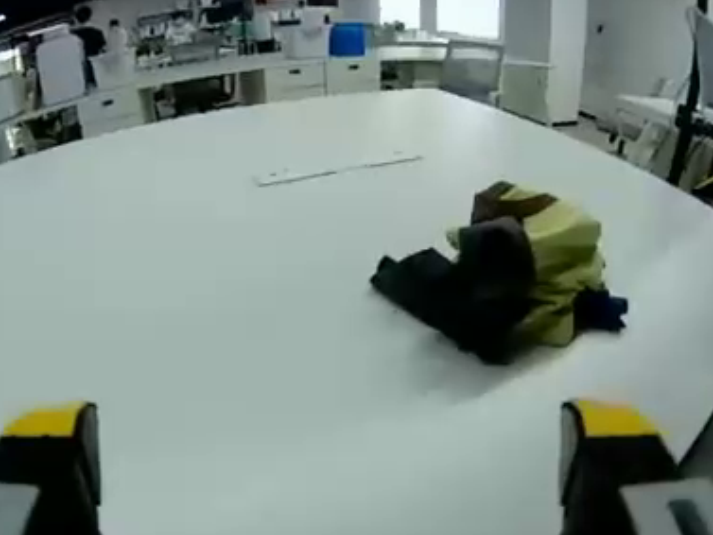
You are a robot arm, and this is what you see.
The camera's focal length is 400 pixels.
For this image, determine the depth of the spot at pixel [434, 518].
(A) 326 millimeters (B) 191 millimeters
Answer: (B) 191 millimeters
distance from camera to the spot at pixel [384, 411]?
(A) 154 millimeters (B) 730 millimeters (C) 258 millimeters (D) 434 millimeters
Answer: (C) 258 millimeters
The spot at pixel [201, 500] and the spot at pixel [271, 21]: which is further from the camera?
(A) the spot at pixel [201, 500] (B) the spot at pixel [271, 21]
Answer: (B) the spot at pixel [271, 21]
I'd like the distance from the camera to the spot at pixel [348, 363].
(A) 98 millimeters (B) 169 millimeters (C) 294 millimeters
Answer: (C) 294 millimeters
